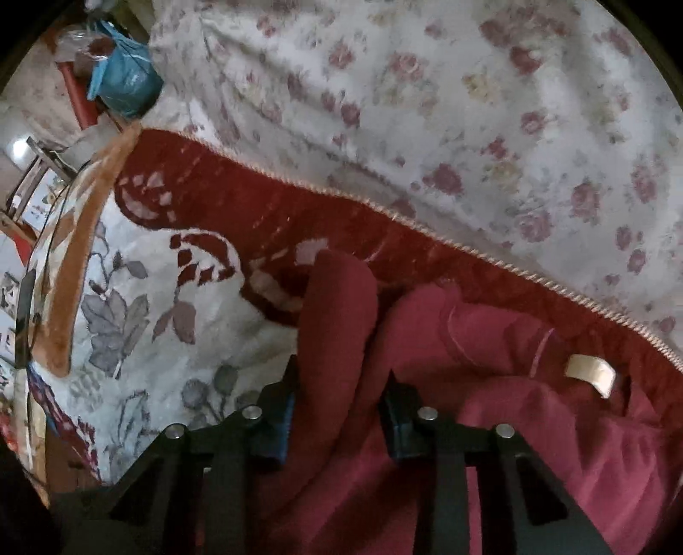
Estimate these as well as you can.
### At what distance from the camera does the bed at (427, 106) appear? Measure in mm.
roughly 149 mm

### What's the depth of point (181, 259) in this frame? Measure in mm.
roughly 269 mm

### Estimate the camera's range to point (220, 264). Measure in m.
roughly 0.249 m

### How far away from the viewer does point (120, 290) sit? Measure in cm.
roughly 24.5 cm

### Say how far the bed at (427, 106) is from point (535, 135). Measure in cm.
roughly 8.1 cm

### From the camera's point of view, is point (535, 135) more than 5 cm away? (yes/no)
yes

